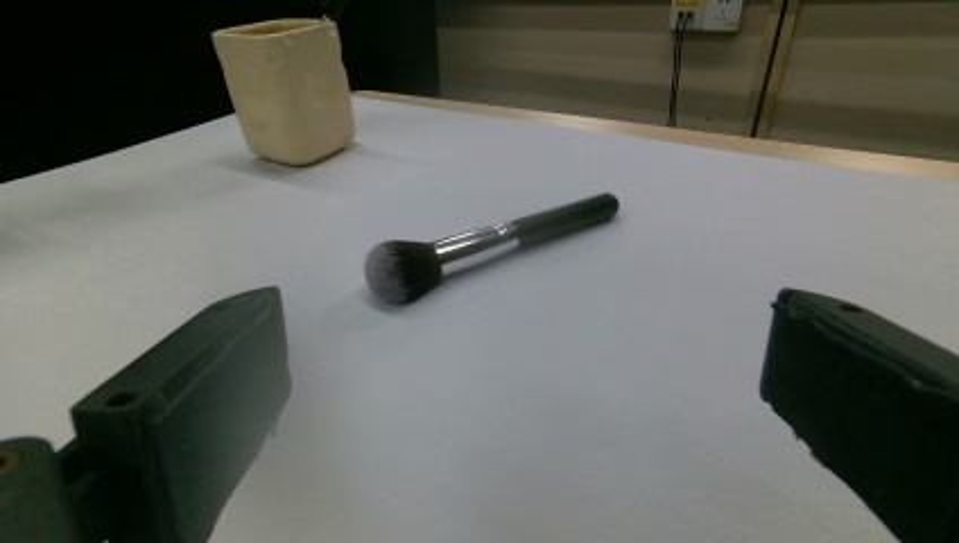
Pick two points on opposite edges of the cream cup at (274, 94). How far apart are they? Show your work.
Real span: about 9.7 cm
Endpoints: (233, 103), (347, 81)
Span in the image = sqrt((347 - 233)^2 + (103 - 81)^2) = 116 px
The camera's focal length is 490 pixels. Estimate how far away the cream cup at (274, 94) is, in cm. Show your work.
Depth = focal length * real span / span in the image = 490 * 9.7 / 116 = 41.0 cm
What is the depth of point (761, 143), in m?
0.46
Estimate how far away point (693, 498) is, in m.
0.16
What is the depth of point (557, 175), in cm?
38.3
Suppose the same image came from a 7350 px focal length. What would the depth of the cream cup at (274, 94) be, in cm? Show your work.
Depth = focal length * real span / span in the image = 7350 * 9.7 / 116 = 614.6 cm
